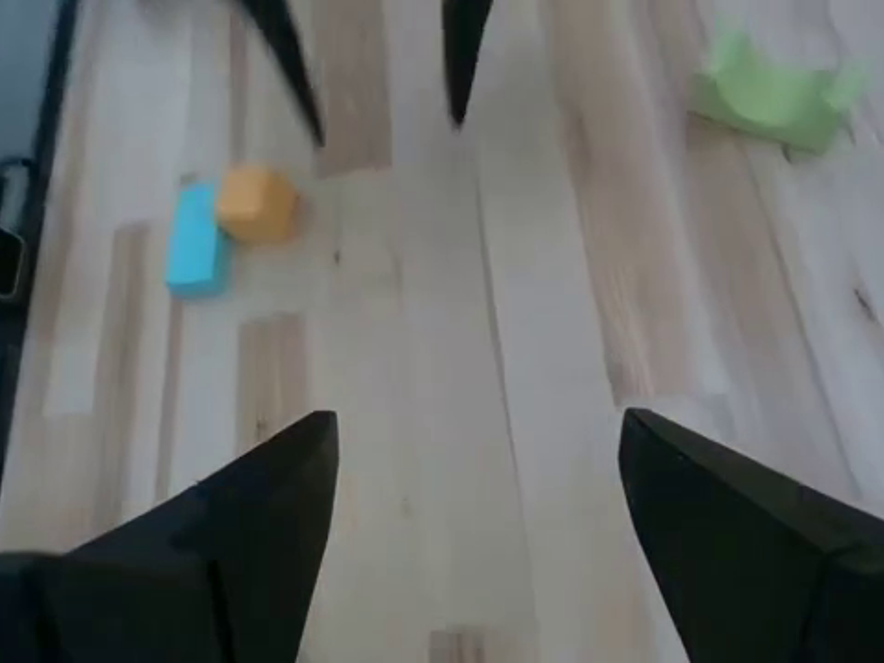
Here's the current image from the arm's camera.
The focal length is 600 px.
If you index the photo as a matrix with rows counted from the top, does the green block at (x=787, y=104) sit in an earlier row than the light blue cube at (x=197, y=251)?
yes
Would turning the camera right reduce the error in centring the orange block at (x=258, y=196)?
no
Which direction, right or left, would the orange block at (x=258, y=196) travel in this view if relocated to the gripper's other side?
right
If a divider were set up midway between the green block at (x=787, y=104) and the light blue cube at (x=197, y=251), which compartment would the light blue cube at (x=197, y=251) end up in, from the camera's view: right or left?
left
Which side of the light blue cube at (x=197, y=251) do I put my fingers on to slide it farther from the gripper, right or left, in the camera view?
right
